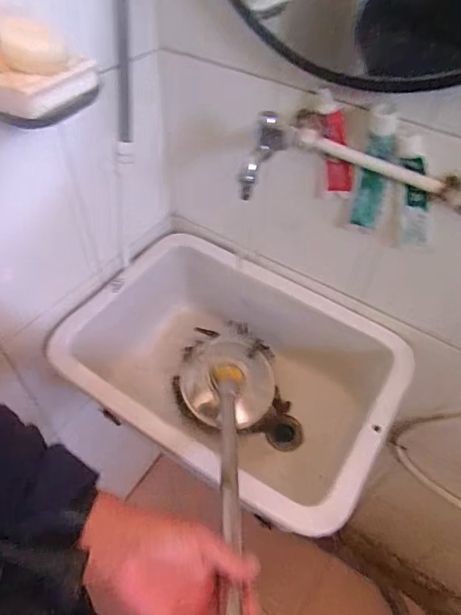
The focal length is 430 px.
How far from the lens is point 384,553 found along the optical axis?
1.207 m

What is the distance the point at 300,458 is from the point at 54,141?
0.646 meters

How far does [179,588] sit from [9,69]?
1.649 ft

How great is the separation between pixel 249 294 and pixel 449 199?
0.401 m

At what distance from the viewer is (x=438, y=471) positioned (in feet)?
2.840

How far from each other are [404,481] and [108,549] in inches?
34.03

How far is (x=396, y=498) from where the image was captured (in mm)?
1052

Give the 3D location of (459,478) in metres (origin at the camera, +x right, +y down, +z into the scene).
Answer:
(0.448, 0.335, 0.846)

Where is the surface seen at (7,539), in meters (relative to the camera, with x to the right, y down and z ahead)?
(-0.155, 0.161, 0.300)

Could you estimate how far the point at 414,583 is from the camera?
1209mm

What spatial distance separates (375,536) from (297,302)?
0.811 meters

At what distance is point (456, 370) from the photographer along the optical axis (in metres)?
0.695

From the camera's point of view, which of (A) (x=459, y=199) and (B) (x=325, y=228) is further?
(B) (x=325, y=228)

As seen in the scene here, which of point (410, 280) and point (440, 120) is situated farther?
point (410, 280)

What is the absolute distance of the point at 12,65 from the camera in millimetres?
424

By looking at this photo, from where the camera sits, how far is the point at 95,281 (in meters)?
0.749

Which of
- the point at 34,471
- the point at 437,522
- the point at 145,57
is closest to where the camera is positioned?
the point at 34,471

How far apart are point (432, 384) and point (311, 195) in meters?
0.386

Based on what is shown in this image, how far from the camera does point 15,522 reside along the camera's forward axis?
309 mm

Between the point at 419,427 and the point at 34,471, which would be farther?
the point at 419,427

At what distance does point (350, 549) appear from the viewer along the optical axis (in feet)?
4.039

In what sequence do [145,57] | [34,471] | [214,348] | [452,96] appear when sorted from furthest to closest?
[214,348]
[145,57]
[452,96]
[34,471]

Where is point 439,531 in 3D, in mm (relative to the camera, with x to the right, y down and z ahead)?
(509, 547, 1055)
